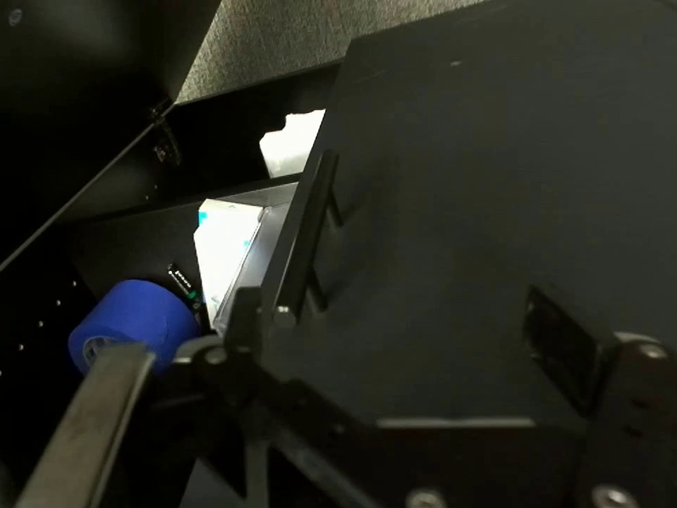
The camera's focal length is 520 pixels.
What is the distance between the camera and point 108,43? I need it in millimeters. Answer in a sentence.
From where the picture was taken, point 108,43 is about 478 mm away.
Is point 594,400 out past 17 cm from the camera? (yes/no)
No.
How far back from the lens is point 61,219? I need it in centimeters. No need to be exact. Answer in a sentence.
Point 61,219 sits 54 cm from the camera.
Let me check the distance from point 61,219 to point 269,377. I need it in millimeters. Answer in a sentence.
Measured in 3D, the distance from point 61,219 to point 269,377 is 523 mm.
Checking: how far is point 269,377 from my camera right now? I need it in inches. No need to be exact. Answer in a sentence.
Point 269,377 sits 4 in from the camera.
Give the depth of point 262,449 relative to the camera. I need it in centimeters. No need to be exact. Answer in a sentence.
The distance between the lens and point 262,449 is 10 cm.
